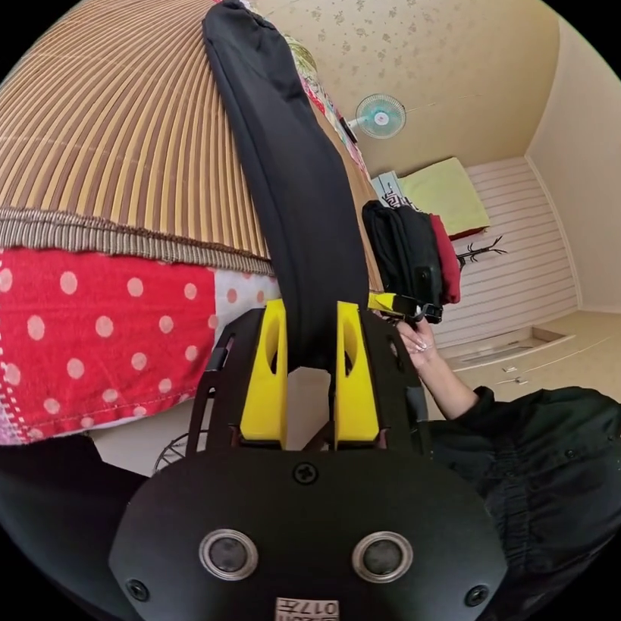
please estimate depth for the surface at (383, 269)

0.69 m.

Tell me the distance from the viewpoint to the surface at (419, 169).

2.12 m.

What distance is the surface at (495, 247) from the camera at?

1.98 m.

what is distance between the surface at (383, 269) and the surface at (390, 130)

1.37 m.

